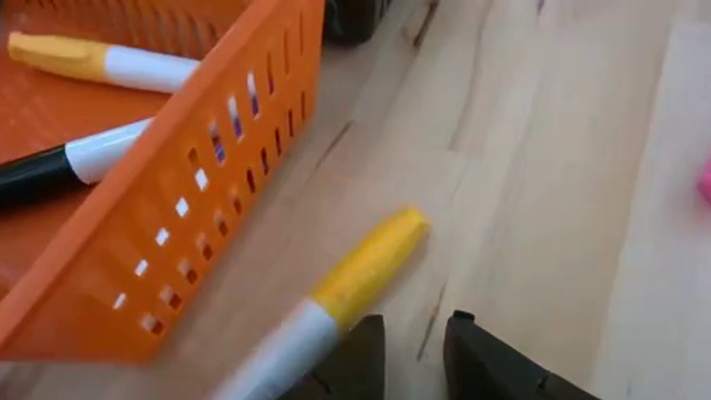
If you extend the line from the yellow marker @ 91,61 through the yellow cap @ 354,283 beyond the yellow cap @ 354,283, does it keep heading left or right horizontally? -> Right.
If we want the yellow marker @ 91,61 and the yellow cap @ 354,283 less likely to touch, which way should the yellow marker @ 91,61 be nudged sideways in the picture, right or left? -> Left.
With pixel rows counted downward from the top edge, which has the larger row number, the yellow marker @ 91,61 or the yellow cap @ 354,283? -> The yellow cap.
